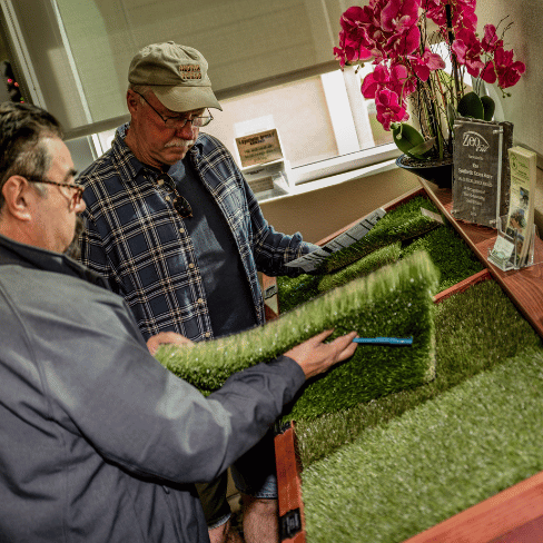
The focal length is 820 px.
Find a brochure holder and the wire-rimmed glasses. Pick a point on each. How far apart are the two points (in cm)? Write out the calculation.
Brochure holder: at (510, 249), depth ≈ 156.8 cm
Wire-rimmed glasses: at (180, 118), depth ≈ 188.9 cm
Gap across the image ≈ 74.6 cm
Depth gap = 188.9 - 156.8 = 32.1 cm
Distance = √(gap across the image² + depth gap²) = √(74.6² + 32.1²) = 81.2 cm
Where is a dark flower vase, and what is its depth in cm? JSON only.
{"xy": [430, 169], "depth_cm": 195.3}
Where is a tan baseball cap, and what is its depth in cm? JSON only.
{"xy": [174, 76], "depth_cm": 185.9}
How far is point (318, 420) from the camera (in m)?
1.531
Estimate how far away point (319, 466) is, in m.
1.404
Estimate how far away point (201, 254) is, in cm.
200.7
